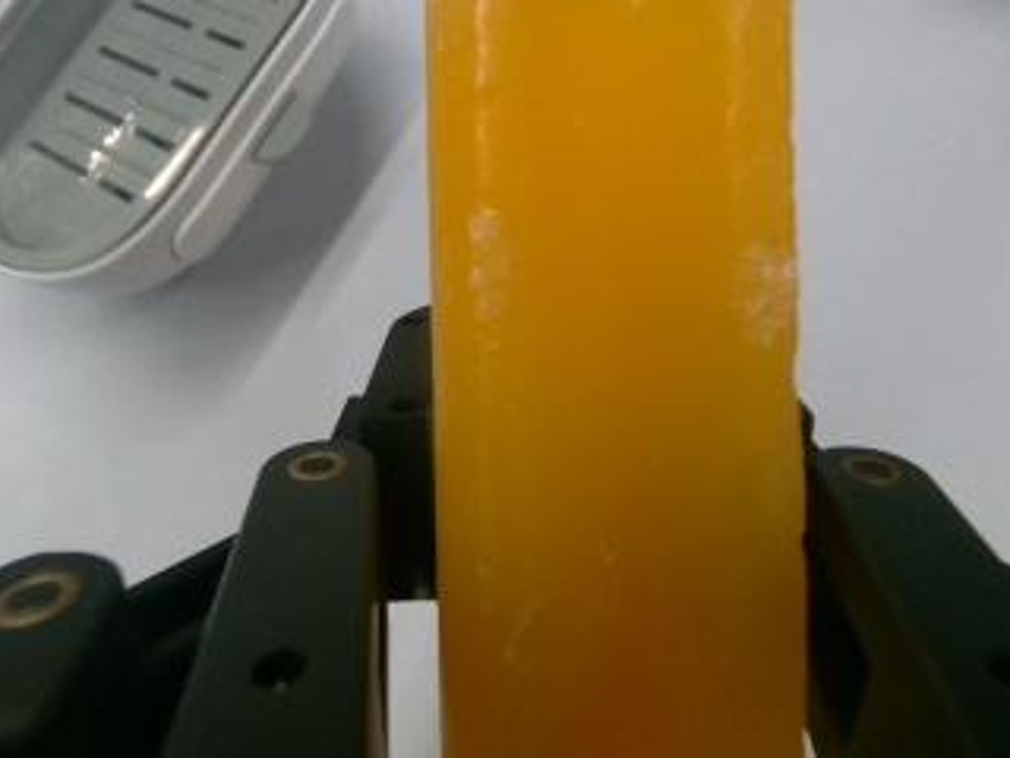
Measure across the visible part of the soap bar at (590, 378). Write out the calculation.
Real span ≈ 3.7 cm
Edge pixels: (433, 381), (789, 376)
Span in pixels = sqrt((789 - 433)^2 + (381 - 376)^2) = 356 px
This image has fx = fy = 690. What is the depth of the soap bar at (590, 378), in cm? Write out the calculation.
Depth = focal length * real span / span in pixels = 690 * 3.7 / 356 = 7.2 cm
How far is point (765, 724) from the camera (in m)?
0.07
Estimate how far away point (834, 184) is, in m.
0.22
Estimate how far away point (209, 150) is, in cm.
16.1
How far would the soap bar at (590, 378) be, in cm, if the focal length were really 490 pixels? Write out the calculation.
Depth = focal length * real span / span in pixels = 490 * 3.7 / 356 = 5.1 cm
